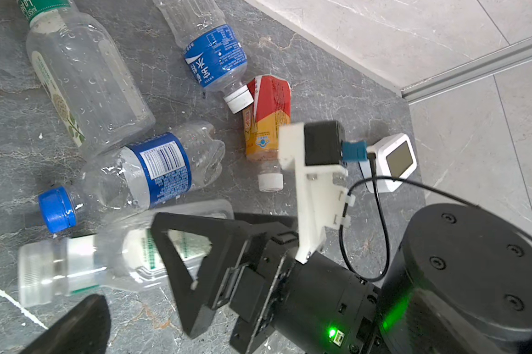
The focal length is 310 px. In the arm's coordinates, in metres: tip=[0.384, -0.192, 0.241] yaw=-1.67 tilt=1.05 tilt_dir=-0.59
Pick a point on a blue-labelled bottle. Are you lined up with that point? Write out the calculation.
Blue-labelled bottle: pixel (148, 172)
Going straight down, the gripper lands at: (83, 295)
Error right in the picture ≈ 0.019 m
Error up in the picture ≈ 0.087 m
Picture right, in the arm's axes = (cos(yaw), sin(yaw)) = (cos(-1.67), sin(-1.67)) = (-0.099, -0.995)
Picture up, in the arm's axes = (-sin(yaw), cos(yaw)) = (0.995, -0.099)
Move = error right × picture right + error up × picture up = 0.019 × (-0.099, -0.995) + 0.087 × (0.995, -0.099) = (0.085, -0.028) m
Goal = tip + move = (0.384, -0.192) + (0.085, -0.028) = (0.469, -0.220) m
Distance to move = √(0.085² + (-0.028)²) = 0.089 m
Lined up (within 0.02 m)? 0.089 ≥ 0.02, so no
